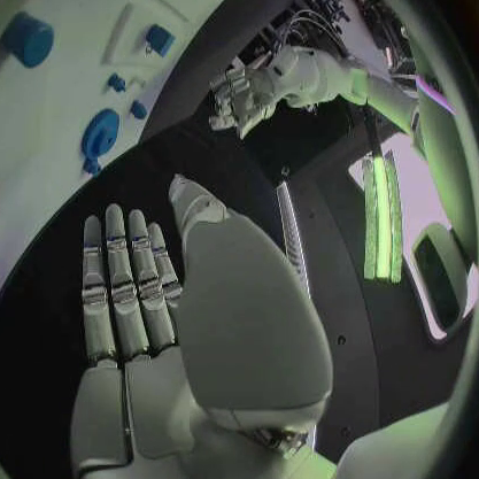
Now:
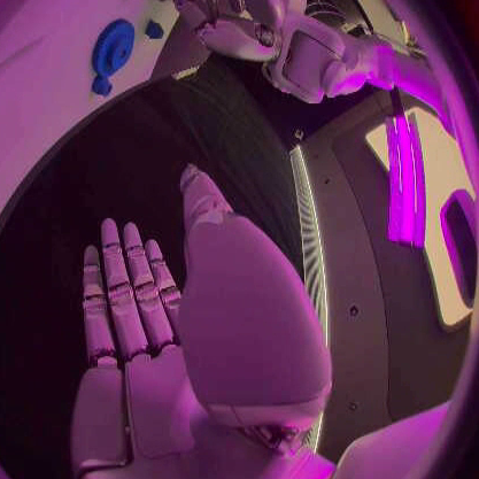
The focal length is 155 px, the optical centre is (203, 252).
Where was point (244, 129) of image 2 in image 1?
[231, 170]
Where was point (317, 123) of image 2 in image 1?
[302, 159]
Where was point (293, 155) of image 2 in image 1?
[279, 191]
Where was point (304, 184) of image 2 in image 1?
[290, 220]
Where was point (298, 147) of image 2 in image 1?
[284, 183]
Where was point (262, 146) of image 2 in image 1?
[248, 185]
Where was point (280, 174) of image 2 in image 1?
[266, 211]
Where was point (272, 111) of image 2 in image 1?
[259, 150]
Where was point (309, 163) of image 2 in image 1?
[295, 199]
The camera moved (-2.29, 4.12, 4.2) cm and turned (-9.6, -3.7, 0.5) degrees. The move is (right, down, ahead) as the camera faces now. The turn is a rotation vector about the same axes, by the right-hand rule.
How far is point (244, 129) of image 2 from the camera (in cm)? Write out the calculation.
Same point in image 1: (231, 170)
Lens distortion: too large to triangulate
Depth by eye ≈ 128.5 cm
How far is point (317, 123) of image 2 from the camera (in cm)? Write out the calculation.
Same point in image 1: (302, 159)
Lens distortion: too large to triangulate
Depth by eye ≈ 192.5 cm
